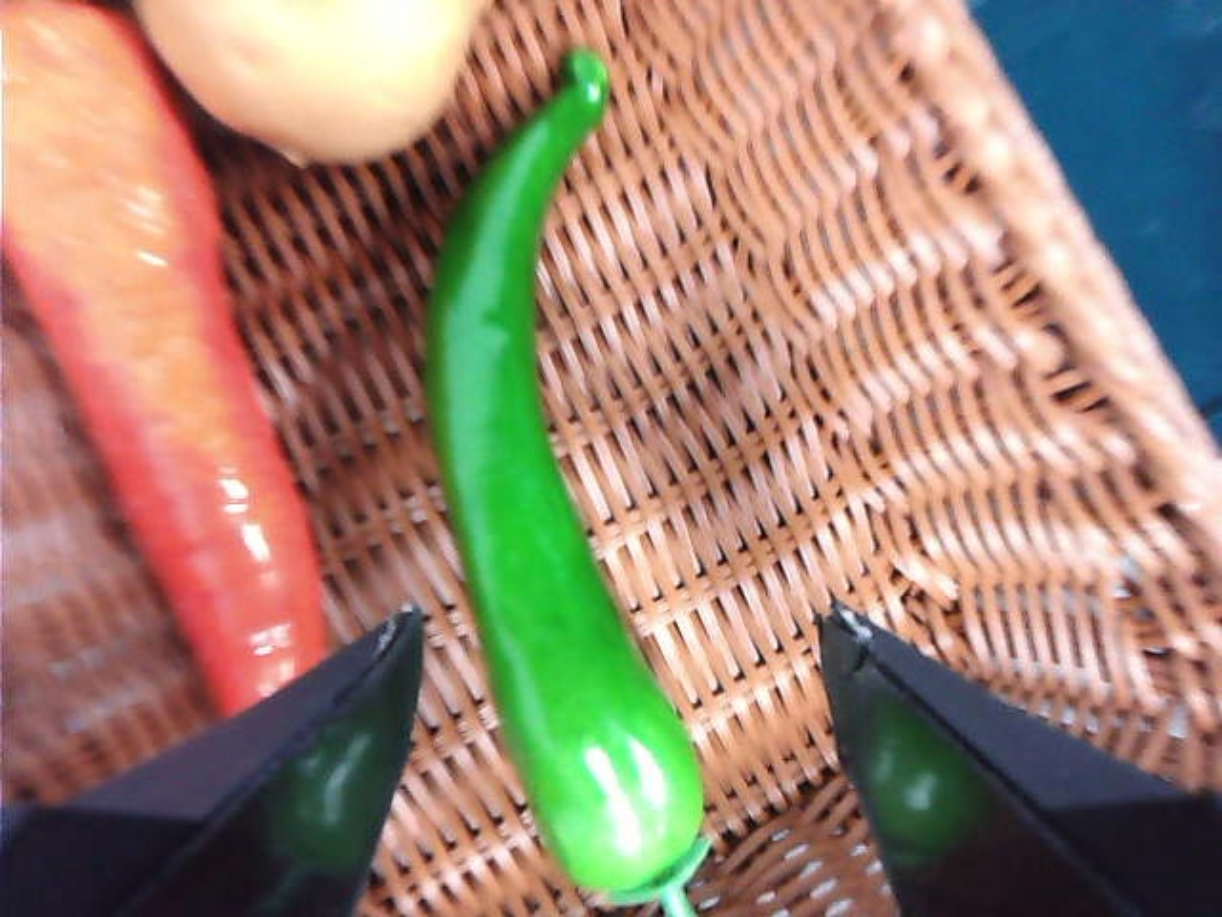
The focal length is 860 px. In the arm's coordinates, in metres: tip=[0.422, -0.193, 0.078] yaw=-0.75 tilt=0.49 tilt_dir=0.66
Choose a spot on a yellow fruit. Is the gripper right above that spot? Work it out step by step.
Yellow fruit: pixel (316, 65)
Where the gripper would land: (614, 625)
Error right in the picture ≈ -0.052 m
Error up in the picture ≈ 0.096 m
Picture right, in the arm's axes = (cos(yaw), sin(yaw)) = (cos(-0.75), sin(-0.75)) = (0.732, -0.682)
Picture up, in the arm's axes = (-sin(yaw), cos(yaw)) = (0.682, 0.732)
Move = error right * picture right + error up * picture up = -0.052 * (0.732, -0.682) + 0.096 * (0.682, 0.732) = (0.027, 0.106) m
Goal = tip + move = (0.422, -0.193) + (0.027, 0.106) = (0.449, -0.087) m
Distance to move = sqrt(0.027^2 + 0.106^2) = 0.109 m
Lined up (within 0.02 m)? 0.109 >= 0.02, so no
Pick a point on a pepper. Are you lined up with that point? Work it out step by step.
Pepper: pixel (526, 554)
Where the gripper would land: (614, 625)
Error right in the picture ≈ -0.016 m
Error up in the picture ≈ 0.013 m
Picture right, in the arm's axes = (cos(yaw), sin(yaw)) = (cos(-0.75), sin(-0.75)) = (0.732, -0.682)
Picture up, in the arm's axes = (-sin(yaw), cos(yaw)) = (0.682, 0.732)
Move = error right * picture right + error up * picture up = -0.016 * (0.732, -0.682) + 0.013 * (0.682, 0.732) = (-0.003, 0.020) m
Goal = tip + move = (0.422, -0.193) + (-0.003, 0.020) = (0.419, -0.173) m
Distance to move = sqrt((-0.003)^2 + 0.020^2) = 0.02022 m
Lined up (within 0.02 m)? 0.02022 >= 0.02, so no
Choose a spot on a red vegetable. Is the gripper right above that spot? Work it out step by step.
Red vegetable: pixel (163, 383)
Where the gripper would land: (614, 625)
Error right in the picture ≈ -0.079 m
Error up in the picture ≈ 0.042 m
Picture right, in the arm's axes = (cos(yaw), sin(yaw)) = (cos(-0.75), sin(-0.75)) = (0.732, -0.682)
Picture up, in the arm's axes = (-sin(yaw), cos(yaw)) = (0.682, 0.732)
Move = error right * picture right + error up * picture up = -0.079 * (0.732, -0.682) + 0.042 * (0.682, 0.732) = (-0.029, 0.085) m
Goal = tip + move = (0.422, -0.193) + (-0.029, 0.085) = (0.393, -0.108) m
Distance to move = sqrt((-0.029)^2 + 0.085^2) = 0.090 m
Lined up (within 0.02 m)? 0.090 >= 0.02, so no
